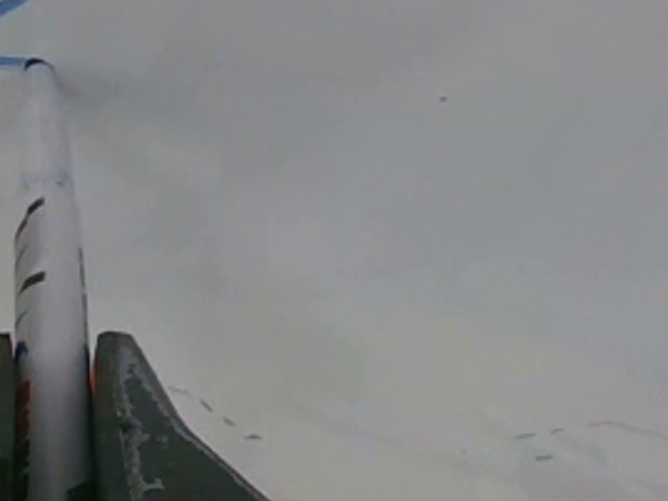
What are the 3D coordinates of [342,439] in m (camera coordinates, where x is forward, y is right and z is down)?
(0.284, 0.001, 0.048)

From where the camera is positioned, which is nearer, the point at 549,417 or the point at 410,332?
the point at 410,332

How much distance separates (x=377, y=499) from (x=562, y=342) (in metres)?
0.083

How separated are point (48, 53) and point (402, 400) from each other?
13.3 cm

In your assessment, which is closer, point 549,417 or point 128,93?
point 128,93

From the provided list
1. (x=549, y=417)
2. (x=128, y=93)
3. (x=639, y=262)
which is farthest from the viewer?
(x=549, y=417)

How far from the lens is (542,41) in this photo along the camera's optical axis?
0.184 metres

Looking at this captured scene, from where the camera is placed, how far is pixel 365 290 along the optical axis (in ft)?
0.771

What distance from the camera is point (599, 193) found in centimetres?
21.5

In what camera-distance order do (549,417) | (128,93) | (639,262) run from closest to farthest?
1. (128,93)
2. (639,262)
3. (549,417)

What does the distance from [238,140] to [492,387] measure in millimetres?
103

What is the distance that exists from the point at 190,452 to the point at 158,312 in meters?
0.143

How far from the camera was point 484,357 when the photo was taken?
0.259 m

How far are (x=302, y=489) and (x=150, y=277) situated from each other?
4.04 inches

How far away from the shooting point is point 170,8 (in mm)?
171

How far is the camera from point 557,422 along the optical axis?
0.283 meters

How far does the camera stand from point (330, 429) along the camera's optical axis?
279 mm

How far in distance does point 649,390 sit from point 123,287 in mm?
127

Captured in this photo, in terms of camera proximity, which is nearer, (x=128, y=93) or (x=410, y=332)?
(x=128, y=93)

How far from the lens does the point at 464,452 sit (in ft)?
0.957

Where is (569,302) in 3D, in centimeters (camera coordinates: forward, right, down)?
(24.3, 4.7, 1.1)

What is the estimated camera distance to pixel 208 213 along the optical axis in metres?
0.212

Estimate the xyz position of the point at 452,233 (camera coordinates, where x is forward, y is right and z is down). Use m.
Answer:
(0.222, 0.022, -0.004)
